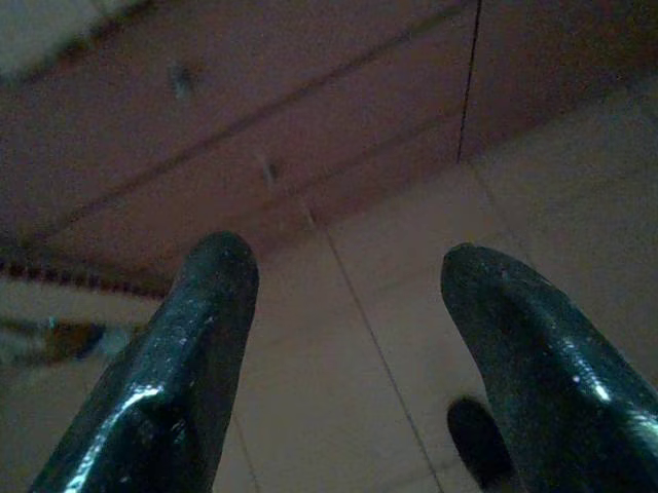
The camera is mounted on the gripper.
Input: Tell me: the point at (x=503, y=290) or the point at (x=377, y=158), which is nearer the camera?
Output: The point at (x=503, y=290) is nearer the lens.
Input: What's the distance from my viewpoint to the point at (x=212, y=262)?
Output: About 81 mm.
Input: Estimate how far from the lens the point at (x=315, y=91) is.
Output: Depth: 371 mm.
Input: I want to know how far the point at (x=522, y=413) is from the camera.
Output: Maybe 71 mm.
Input: Is the point at (x=567, y=343) more in the foreground than the point at (x=306, y=178)? Reply YES or NO.
Output: YES.
Input: Find the real distance, not the image one, between the point at (x=315, y=91) and the point at (x=503, y=290).
Output: Looks like 332 mm.
Input: Measure the point at (x=377, y=158) to the point at (x=567, y=343), straight line.
Output: Looks like 525 mm.
